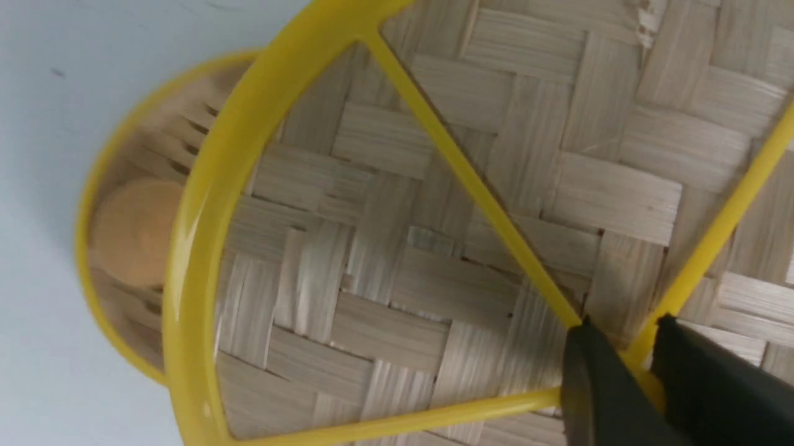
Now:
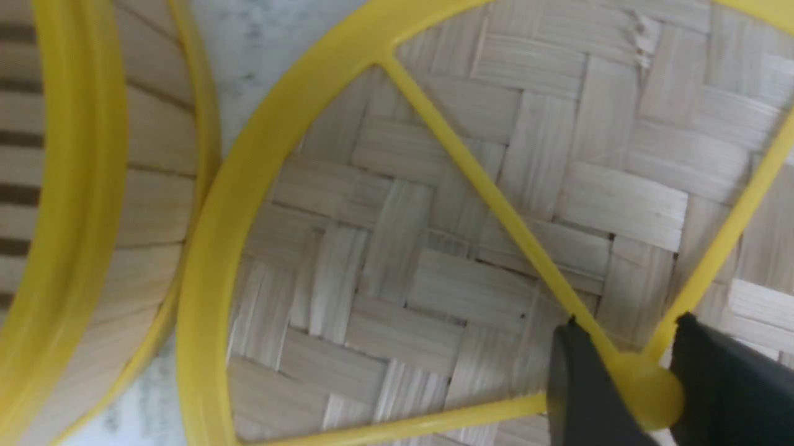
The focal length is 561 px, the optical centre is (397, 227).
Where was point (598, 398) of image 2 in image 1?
on the gripper
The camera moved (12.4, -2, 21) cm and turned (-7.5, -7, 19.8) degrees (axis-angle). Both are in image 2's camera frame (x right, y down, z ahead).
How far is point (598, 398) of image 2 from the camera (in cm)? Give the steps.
Match in image 1: it moves with the camera, so can't triangulate
Depth by eye ~ 9.1 cm
